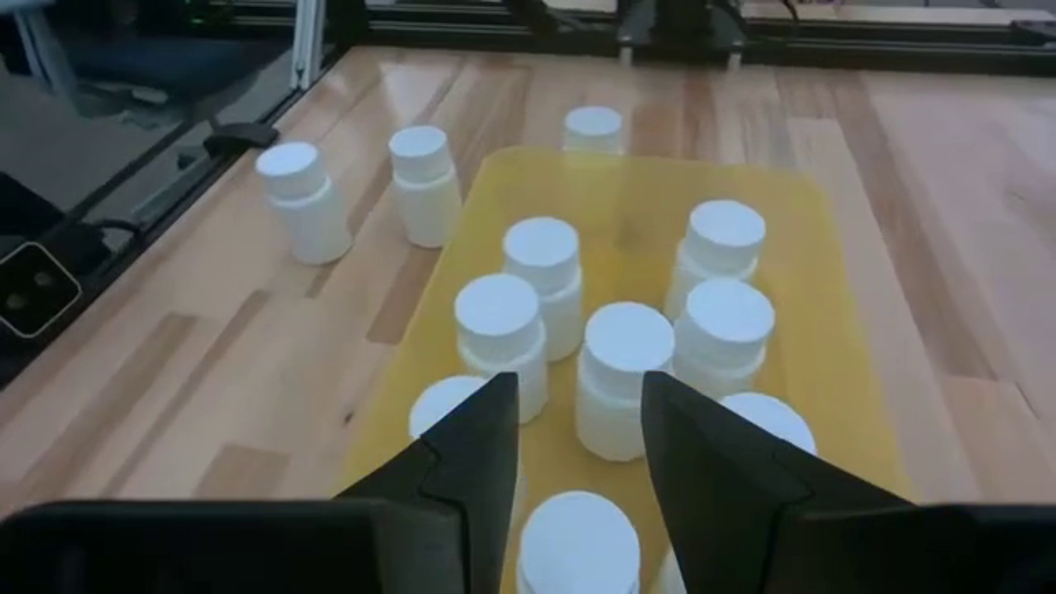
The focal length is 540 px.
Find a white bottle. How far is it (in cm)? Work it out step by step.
Location: (306, 200)
Opposite edges: (281, 143), (332, 260)
Span in pixels = sqrt((332 - 281)^2 + (260 - 143)^2) = 128 px
True span: about 7.7 cm
Distance = focal length * true span / span in pixels = 540 * 7.7 / 128 = 32.5 cm
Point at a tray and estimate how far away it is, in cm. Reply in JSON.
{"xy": [624, 197], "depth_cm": 32.5}
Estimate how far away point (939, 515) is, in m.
0.04
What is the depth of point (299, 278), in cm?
34.5
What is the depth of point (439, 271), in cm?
24.7
